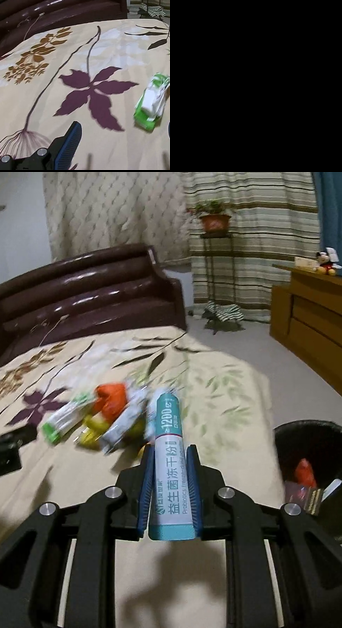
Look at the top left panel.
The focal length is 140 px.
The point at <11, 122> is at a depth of 206 millimeters.
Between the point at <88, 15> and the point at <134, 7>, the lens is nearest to the point at <88, 15>.
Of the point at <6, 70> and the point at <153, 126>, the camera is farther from the point at <6, 70>.
